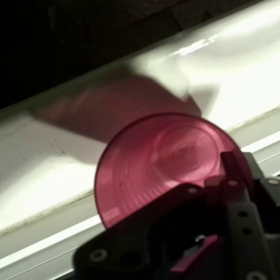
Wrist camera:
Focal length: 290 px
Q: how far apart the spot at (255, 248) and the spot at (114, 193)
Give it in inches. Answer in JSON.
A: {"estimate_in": 4.3}
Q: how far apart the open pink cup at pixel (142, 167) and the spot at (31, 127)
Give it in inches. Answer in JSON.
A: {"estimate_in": 2.8}
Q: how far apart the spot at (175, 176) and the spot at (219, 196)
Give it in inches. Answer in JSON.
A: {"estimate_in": 2.9}
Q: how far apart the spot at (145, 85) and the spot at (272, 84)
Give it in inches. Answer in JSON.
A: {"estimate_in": 4.1}
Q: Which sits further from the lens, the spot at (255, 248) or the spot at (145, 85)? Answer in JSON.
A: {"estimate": "spot at (145, 85)"}
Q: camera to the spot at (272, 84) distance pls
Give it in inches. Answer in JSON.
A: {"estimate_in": 8.4}
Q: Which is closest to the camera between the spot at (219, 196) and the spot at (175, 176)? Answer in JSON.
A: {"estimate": "spot at (219, 196)"}
